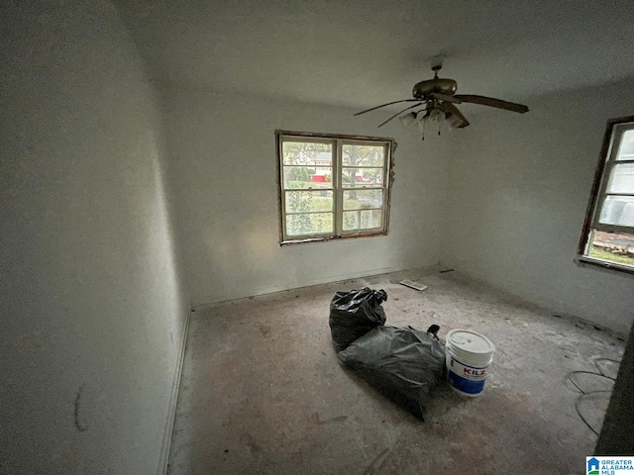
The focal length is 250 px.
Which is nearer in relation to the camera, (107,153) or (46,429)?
(46,429)

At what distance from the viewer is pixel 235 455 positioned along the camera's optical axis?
1.39 meters

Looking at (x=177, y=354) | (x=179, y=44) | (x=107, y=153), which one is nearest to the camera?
(x=107, y=153)

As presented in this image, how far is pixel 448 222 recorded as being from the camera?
4.19 meters

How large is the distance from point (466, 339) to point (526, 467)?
2.18 ft

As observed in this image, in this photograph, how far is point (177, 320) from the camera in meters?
2.17

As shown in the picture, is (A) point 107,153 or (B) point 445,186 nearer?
(A) point 107,153

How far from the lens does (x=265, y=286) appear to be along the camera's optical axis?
10.8ft

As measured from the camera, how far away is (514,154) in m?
3.16

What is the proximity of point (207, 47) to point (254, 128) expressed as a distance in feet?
3.73

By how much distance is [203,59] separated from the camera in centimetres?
189

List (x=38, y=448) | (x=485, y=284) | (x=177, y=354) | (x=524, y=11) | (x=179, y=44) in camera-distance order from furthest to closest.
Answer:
(x=485, y=284), (x=177, y=354), (x=179, y=44), (x=524, y=11), (x=38, y=448)

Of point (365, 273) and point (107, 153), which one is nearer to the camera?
point (107, 153)

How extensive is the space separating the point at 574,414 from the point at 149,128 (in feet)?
11.6

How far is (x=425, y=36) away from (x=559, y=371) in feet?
8.78

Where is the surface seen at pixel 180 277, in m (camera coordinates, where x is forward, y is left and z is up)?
(2.55, 1.40, -0.41)

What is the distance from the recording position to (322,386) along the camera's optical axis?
1.84 metres

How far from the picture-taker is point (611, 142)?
2408 millimetres

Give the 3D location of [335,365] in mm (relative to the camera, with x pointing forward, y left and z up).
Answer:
(2045, -150, -1053)

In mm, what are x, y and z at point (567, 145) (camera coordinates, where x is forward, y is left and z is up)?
(2668, -2680, 982)

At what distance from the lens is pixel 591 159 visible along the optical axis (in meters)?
2.51

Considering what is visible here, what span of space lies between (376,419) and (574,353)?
6.44 ft

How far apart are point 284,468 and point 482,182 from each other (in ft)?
13.0
